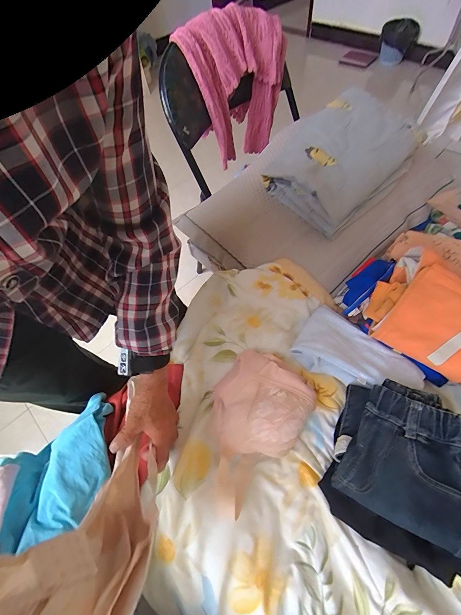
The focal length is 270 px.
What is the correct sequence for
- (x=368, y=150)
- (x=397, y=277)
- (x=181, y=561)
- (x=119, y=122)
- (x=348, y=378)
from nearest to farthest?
(x=119, y=122), (x=181, y=561), (x=348, y=378), (x=397, y=277), (x=368, y=150)

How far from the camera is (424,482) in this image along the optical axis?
1.142 ft

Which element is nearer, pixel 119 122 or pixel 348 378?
pixel 119 122

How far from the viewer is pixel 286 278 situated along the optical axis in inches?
22.70

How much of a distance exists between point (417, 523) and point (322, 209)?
21.28 inches

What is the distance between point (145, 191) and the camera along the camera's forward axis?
0.936 ft

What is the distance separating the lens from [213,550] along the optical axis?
375 mm

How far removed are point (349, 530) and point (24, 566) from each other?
1.272 feet

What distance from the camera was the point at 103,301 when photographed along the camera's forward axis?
0.454 metres

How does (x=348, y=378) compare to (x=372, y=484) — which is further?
(x=348, y=378)

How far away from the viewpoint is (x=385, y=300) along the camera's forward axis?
499 mm

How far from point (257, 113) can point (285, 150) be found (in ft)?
1.037

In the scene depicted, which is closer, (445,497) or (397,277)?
(445,497)

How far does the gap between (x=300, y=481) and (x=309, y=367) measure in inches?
7.26

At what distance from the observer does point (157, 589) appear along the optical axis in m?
0.382

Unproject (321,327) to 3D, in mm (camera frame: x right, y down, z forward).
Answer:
(178, 40, 528)

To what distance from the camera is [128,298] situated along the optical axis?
1.162 ft

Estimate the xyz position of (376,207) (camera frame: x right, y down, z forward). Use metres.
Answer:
(0.307, -0.208, 0.572)

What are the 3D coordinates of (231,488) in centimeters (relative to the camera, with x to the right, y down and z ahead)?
(0.2, 26.4, 39.1)

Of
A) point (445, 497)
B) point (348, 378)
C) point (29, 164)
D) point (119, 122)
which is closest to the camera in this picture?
point (29, 164)

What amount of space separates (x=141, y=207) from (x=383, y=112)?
68.0 cm

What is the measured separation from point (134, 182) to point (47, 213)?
10.8 cm

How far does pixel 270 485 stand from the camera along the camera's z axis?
1.406 ft
